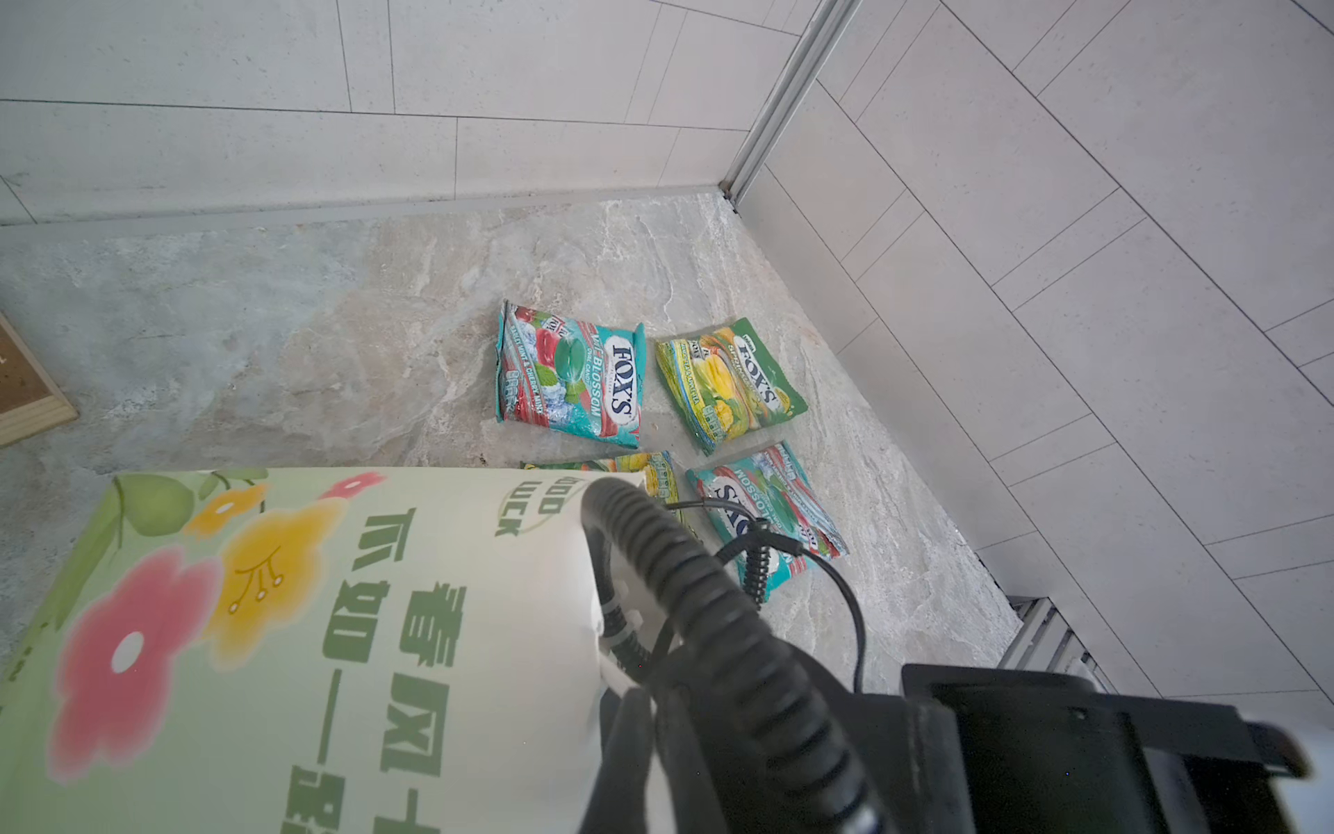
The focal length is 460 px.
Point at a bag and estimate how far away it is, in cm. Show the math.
Pixel: (567, 366)
Endpoints: (497, 362), (642, 387)
Apparent size = sqrt((642 - 497)^2 + (387 - 362)^2) = 147 px
True size: about 14.8 cm
Depth = focal length * true size / apparent size = 460 * 14.8 / 147 = 46.3 cm
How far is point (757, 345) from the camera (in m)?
0.619
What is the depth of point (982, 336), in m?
0.608
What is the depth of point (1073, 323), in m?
0.537
